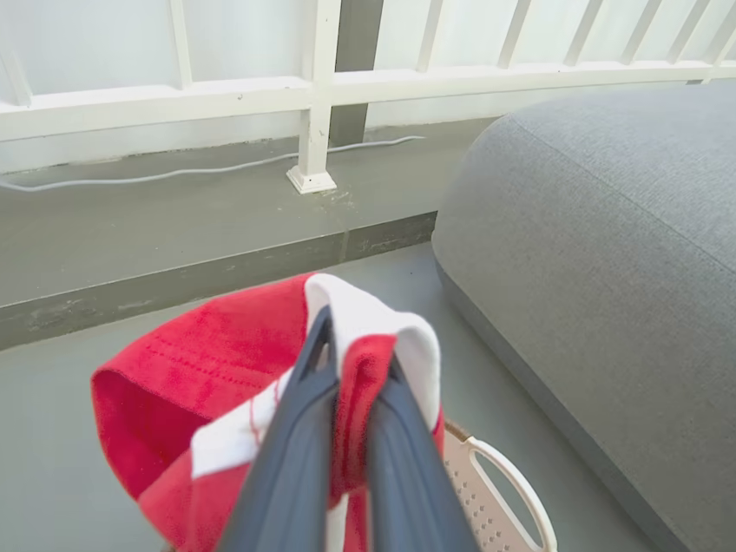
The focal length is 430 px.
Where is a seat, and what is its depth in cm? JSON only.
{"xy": [688, 281], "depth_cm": 33.8}
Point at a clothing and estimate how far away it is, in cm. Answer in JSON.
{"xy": [185, 377], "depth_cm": 13.1}
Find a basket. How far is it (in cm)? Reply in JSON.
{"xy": [515, 534], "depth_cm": 35.6}
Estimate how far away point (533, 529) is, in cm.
47.9
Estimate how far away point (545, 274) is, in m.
0.441
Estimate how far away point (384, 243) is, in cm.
74.6
